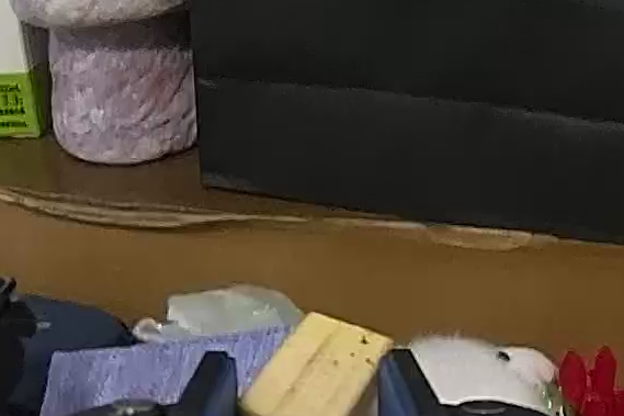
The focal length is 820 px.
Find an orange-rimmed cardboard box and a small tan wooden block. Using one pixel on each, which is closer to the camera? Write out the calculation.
Orange-rimmed cardboard box: pixel (114, 239), depth ≈ 31.7 cm
Small tan wooden block: pixel (303, 403), depth ≈ 14.5 cm
Comparison: 14.5 < 31.7
Closer: small tan wooden block
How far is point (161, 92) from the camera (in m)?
0.50
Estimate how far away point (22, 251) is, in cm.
33.6
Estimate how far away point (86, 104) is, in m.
0.49
